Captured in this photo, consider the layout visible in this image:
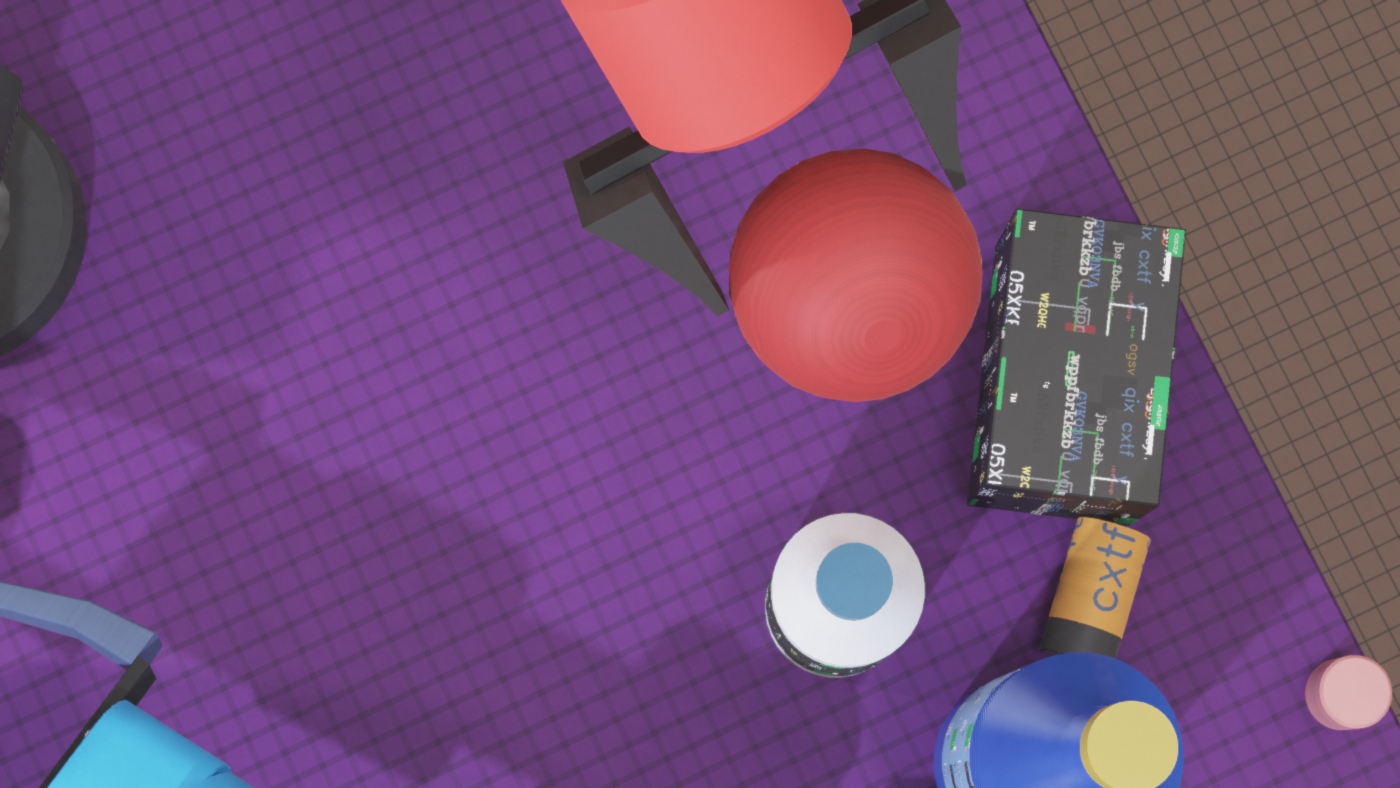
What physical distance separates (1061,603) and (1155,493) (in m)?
0.075

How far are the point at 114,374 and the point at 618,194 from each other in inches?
17.62

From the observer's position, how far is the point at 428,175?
1222 millimetres

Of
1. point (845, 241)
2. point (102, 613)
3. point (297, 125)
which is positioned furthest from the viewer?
point (297, 125)

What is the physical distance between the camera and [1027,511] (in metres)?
1.193

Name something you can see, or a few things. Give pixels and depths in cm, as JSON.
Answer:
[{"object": "battery", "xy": [1095, 589], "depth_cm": 116.1}, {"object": "box", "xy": [1077, 367], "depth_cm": 113.0}]

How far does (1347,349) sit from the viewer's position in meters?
2.081

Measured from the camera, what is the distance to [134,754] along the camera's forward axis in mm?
1032

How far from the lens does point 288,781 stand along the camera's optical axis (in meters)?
1.179

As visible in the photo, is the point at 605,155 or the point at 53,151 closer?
the point at 605,155

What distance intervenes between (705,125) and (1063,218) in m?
0.372

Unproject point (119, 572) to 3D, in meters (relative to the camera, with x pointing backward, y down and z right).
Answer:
(-1.193, 0.079, -0.258)

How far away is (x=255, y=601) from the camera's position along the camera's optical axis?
3.908 feet

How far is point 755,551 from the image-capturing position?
1.196 metres

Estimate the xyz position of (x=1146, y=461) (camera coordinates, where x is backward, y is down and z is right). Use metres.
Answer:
(-1.124, 0.028, 0.187)

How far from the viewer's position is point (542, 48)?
4.039 feet

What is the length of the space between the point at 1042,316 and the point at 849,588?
0.159 meters
